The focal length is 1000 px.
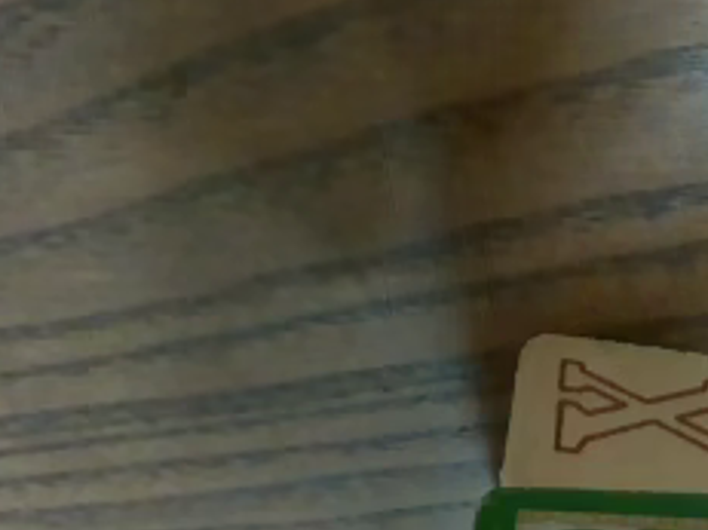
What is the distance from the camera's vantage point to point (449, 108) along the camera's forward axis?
0.363 feet

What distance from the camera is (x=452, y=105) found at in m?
0.110

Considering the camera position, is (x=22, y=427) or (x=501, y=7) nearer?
(x=501, y=7)

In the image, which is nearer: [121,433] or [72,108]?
[72,108]

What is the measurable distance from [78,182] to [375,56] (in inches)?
1.55

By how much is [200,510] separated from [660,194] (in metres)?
0.078

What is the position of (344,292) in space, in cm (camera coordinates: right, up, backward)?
(-0.1, -0.3, -12.4)

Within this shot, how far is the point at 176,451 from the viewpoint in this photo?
142 mm

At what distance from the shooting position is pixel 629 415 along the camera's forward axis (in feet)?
0.341

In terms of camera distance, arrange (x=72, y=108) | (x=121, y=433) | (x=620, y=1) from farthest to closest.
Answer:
(x=121, y=433), (x=72, y=108), (x=620, y=1)

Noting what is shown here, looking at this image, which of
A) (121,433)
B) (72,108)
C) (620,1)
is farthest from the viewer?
(121,433)

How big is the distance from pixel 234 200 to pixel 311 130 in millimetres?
13

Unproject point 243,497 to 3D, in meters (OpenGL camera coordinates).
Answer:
(-0.014, -0.032, -0.143)

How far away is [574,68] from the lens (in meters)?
0.105

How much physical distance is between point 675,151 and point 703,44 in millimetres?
12

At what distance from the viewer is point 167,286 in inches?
5.10

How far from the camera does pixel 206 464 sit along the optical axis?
14.1 cm

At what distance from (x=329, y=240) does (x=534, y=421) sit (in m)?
0.034

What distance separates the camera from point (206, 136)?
11.9 cm

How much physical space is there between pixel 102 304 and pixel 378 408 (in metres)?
0.036

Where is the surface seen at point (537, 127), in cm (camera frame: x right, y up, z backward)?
(2.0, 1.5, -10.9)

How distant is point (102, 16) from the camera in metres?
0.116

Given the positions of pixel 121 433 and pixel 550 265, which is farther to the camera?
pixel 121 433
